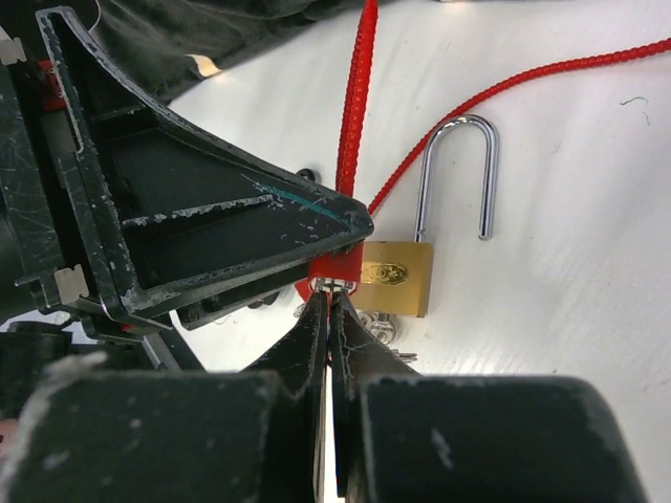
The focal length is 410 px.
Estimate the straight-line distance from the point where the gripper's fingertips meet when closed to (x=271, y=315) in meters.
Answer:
0.200

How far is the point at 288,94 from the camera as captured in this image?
383 millimetres

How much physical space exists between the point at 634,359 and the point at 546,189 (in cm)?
9.1

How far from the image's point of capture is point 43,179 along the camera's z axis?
11.3cm

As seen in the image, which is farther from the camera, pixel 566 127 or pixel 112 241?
pixel 566 127

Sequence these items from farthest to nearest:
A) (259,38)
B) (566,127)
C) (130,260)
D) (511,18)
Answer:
1. (259,38)
2. (511,18)
3. (566,127)
4. (130,260)

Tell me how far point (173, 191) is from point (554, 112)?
0.660 ft

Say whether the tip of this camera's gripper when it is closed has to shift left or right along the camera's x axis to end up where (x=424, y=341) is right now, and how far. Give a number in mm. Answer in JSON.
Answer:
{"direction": "right", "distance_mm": 55}

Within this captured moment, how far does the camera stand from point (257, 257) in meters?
0.129

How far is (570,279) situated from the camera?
0.654ft

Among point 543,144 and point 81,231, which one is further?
point 543,144

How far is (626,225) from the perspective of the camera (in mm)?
189

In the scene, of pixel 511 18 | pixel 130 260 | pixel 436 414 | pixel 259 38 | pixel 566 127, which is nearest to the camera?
pixel 436 414

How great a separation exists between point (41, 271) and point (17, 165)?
0.033 m

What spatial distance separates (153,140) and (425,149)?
178 mm

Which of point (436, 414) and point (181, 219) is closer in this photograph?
point (436, 414)

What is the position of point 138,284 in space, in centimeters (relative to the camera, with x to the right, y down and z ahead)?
(-5.1, 0.8, 10.6)

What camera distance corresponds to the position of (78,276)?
102 mm

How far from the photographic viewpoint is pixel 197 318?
16.2 centimetres

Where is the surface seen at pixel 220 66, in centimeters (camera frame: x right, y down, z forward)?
(-12.9, -21.0, 45.9)

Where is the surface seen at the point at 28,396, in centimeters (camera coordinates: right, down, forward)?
(-27.3, 12.8, 36.1)

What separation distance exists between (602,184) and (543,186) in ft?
0.089

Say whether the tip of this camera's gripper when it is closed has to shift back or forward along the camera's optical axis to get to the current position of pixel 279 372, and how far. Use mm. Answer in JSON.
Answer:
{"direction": "back", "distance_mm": 72}

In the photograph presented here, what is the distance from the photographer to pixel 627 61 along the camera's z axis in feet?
0.660

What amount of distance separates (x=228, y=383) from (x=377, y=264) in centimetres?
22.6

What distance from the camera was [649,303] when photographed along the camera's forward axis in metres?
0.178

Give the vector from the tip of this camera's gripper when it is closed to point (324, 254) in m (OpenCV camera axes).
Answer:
(-0.002, -0.016, -0.008)
